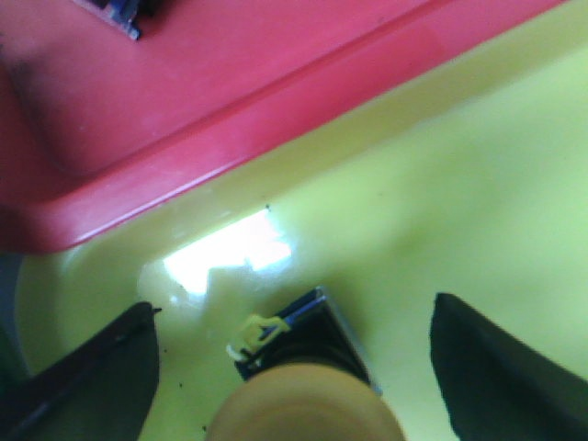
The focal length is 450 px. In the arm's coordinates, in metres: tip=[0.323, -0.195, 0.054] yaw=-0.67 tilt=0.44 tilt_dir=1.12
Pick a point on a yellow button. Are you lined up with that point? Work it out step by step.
Yellow button: at (303, 400)
Where the gripper would land: (299, 333)
Error right in the picture ≈ 0.005 m
Error up in the picture ≈ -0.004 m
Picture right, in the arm's axes = (cos(yaw), sin(yaw)) = (cos(-0.67), sin(-0.67)) = (0.784, -0.621)
Picture up, in the arm's axes = (-sin(yaw), cos(yaw)) = (0.621, 0.784)
Move = error right × picture right + error up × picture up = 0.005 × (0.784, -0.621) + (-0.004) × (0.621, 0.784) = (0.001, -0.006) m
Goal = tip + move = (0.323, -0.195) + (0.001, -0.006) = (0.324, -0.201) m
Distance to move = √(0.001² + (-0.006)²) = 0.006 m
Lined up (within 0.02 m)? 0.006 < 0.02, so yes
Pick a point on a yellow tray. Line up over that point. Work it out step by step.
Yellow tray: at (441, 211)
Where the gripper would land: (299, 333)
Error right in the picture ≈ 0.046 m
Error up in the picture ≈ 0.032 m
Picture right, in the arm's axes = (cos(yaw), sin(yaw)) = (cos(-0.67), sin(-0.67)) = (0.784, -0.621)
Picture up, in the arm's axes = (-sin(yaw), cos(yaw)) = (0.621, 0.784)
Move = error right × picture right + error up × picture up = 0.046 × (0.784, -0.621) + 0.032 × (0.621, 0.784) = (0.056, -0.003) m
Goal = tip + move = (0.323, -0.195) + (0.056, -0.003) = (0.379, -0.198) m
Distance to move = √(0.056² + (-0.003)²) = 0.056 m
Lined up already (within 0.02 m)? 0.056 ≥ 0.02, so no
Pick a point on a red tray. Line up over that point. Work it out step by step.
Red tray: at (185, 102)
Where the gripper would land: (299, 333)
Error right in the picture ≈ -0.039 m
Error up in the picture ≈ 0.073 m
Picture right, in the arm's axes = (cos(yaw), sin(yaw)) = (cos(-0.67), sin(-0.67)) = (0.784, -0.621)
Picture up, in the arm's axes = (-sin(yaw), cos(yaw)) = (0.621, 0.784)
Move = error right × picture right + error up × picture up = -0.039 × (0.784, -0.621) + 0.073 × (0.621, 0.784) = (0.015, 0.081) m
Goal = tip + move = (0.323, -0.195) + (0.015, 0.081) = (0.338, -0.114) m
Distance to move = √(0.015² + 0.081²) = 0.082 m
Lined up already (within 0.02 m)? 0.082 ≥ 0.02, so no
